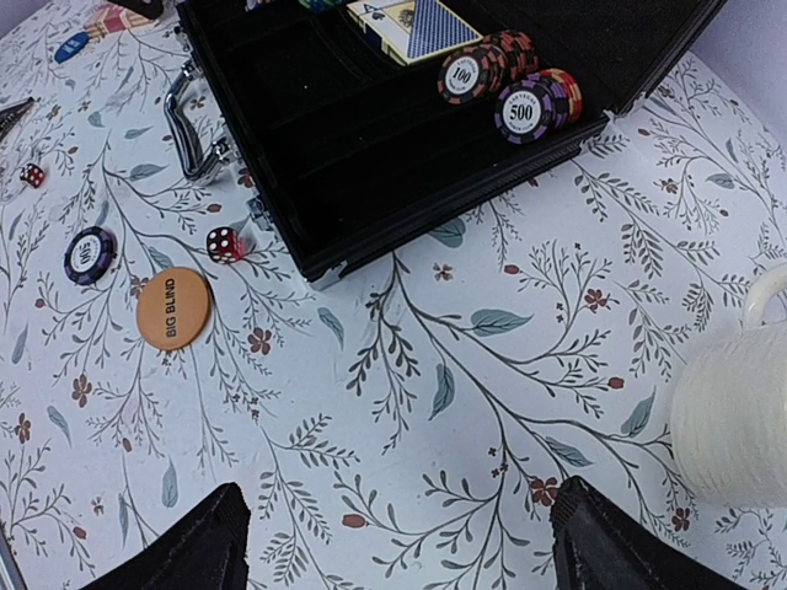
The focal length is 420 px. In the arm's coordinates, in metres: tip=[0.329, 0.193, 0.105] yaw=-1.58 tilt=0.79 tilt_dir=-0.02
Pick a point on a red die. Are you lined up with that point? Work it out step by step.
Red die: pixel (225, 248)
Going straight down, the gripper lands at: (399, 474)
Offset right in the picture ≈ -0.091 m
Offset up in the picture ≈ 0.113 m
Picture right, in the arm's axes = (cos(yaw), sin(yaw)) = (cos(-1.58), sin(-1.58)) = (-0.009, -1.000)
Picture up, in the arm's axes = (-sin(yaw), cos(yaw)) = (1.000, -0.009)
Move = offset right × picture right + offset up × picture up = -0.091 × (-0.009, -1.000) + 0.113 × (1.000, -0.009) = (0.114, 0.090) m
Target = tip + move = (0.329, 0.193) + (0.114, 0.090) = (0.443, 0.283) m
Length of the move = √(0.114² + 0.090²) = 0.145 m
Lined up (within 0.02 m)? 0.145 ≥ 0.02, so no
